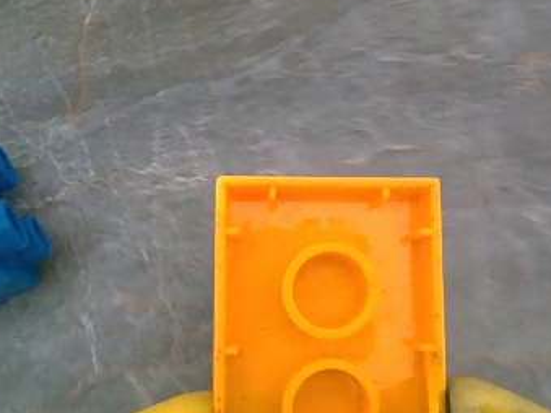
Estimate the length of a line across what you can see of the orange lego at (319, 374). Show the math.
True span: about 3.0 cm
Endpoints: (215, 374), (444, 374)
Span in pixels = 444 - 215 = 229 px
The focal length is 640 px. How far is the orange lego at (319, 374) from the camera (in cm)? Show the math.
Distance from the camera = focal length * true span / span in pixels = 640 * 3.0 / 229 = 8.4 cm
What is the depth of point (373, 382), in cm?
8.7
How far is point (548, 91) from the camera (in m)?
0.161
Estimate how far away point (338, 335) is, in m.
0.085
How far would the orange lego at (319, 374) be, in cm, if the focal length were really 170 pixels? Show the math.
Distance from the camera = focal length * true span / span in pixels = 170 * 3.0 / 229 = 2.2 cm
